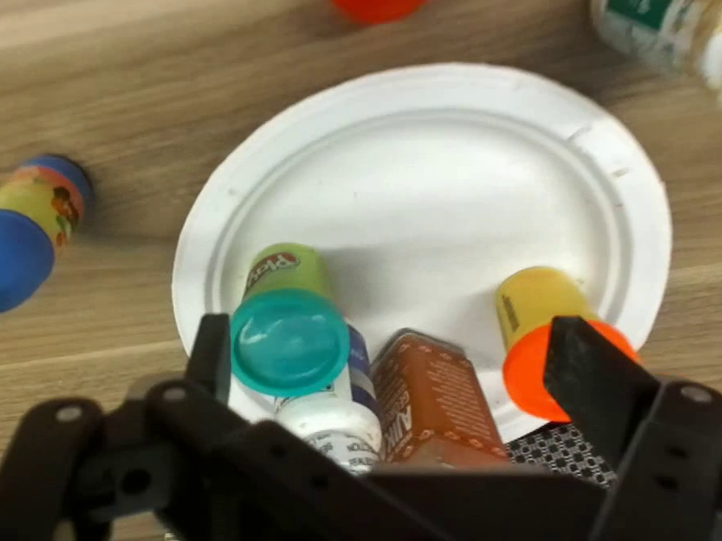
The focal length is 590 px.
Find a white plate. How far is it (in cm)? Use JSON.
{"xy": [454, 174], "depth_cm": 25.4}
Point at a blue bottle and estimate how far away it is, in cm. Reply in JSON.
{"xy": [12, 236], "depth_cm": 20.1}
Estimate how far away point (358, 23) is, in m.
0.224
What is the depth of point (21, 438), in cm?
10.0
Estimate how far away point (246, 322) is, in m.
0.231
